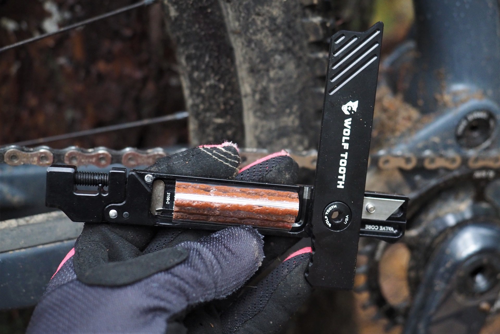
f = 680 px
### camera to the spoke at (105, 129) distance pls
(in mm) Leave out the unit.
307

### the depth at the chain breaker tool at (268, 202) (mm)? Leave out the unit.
234

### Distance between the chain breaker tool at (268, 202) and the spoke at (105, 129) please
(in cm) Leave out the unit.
10.7

